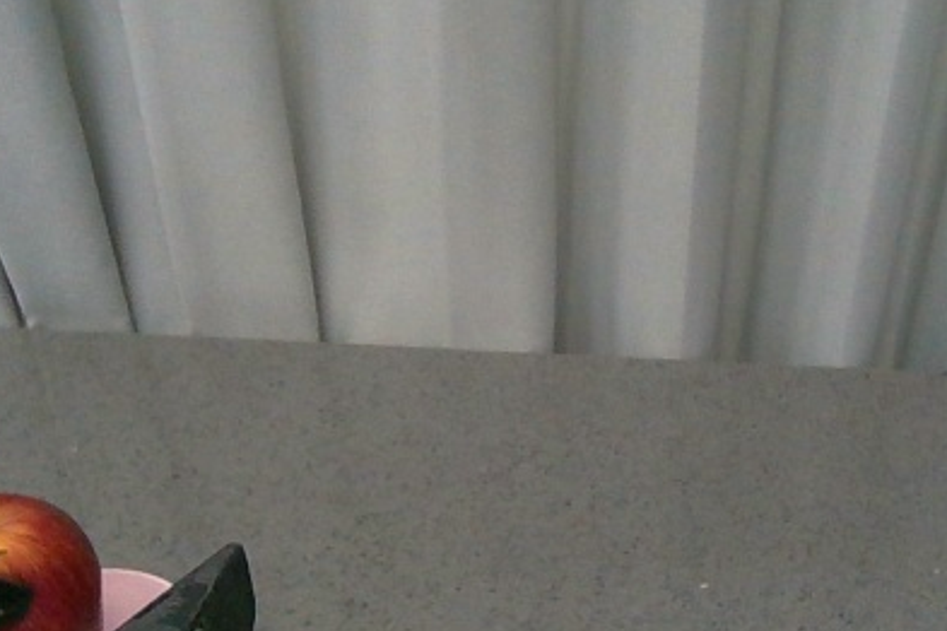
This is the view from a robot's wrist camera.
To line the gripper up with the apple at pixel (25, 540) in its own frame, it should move 0.199 m left and 0.163 m down.
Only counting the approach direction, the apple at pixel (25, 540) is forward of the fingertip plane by 0.190 m.
